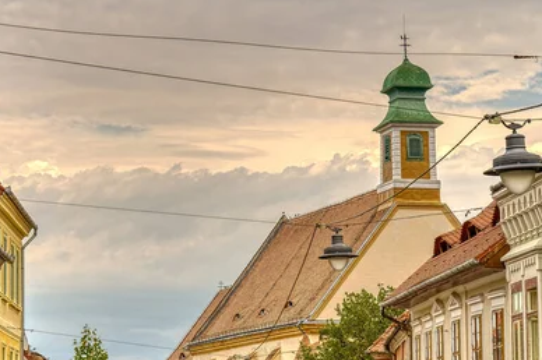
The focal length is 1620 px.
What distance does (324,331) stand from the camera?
166 feet

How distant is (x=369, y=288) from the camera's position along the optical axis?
7774 centimetres

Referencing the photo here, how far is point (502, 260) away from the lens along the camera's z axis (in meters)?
30.9

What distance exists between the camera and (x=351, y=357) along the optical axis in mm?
50004

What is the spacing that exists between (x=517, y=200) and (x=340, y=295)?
48.7 meters

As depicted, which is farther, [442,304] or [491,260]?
[442,304]

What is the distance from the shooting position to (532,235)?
2896cm

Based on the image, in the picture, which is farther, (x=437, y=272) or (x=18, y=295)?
(x=18, y=295)

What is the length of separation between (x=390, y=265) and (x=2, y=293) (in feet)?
127

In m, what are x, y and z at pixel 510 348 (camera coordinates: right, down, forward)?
(4.59, 3.23, 31.13)

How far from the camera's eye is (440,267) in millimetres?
37688

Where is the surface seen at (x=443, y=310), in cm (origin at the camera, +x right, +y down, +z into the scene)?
(395, 300, 3720)

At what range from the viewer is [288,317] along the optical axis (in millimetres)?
79881

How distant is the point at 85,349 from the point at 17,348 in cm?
943

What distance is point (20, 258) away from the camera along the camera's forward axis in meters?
45.9

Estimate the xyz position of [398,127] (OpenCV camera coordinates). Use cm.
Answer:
(619, -254, 7879)

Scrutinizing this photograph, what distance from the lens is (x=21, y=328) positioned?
4575 cm

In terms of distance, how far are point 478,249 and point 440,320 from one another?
3.97 meters

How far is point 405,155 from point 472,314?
45238mm

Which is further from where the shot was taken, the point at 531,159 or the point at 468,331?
the point at 468,331

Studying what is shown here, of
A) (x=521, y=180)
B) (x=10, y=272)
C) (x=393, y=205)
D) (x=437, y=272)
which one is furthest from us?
(x=393, y=205)

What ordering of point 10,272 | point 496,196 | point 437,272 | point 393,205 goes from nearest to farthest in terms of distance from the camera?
point 496,196 → point 437,272 → point 10,272 → point 393,205

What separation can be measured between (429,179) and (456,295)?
4349cm
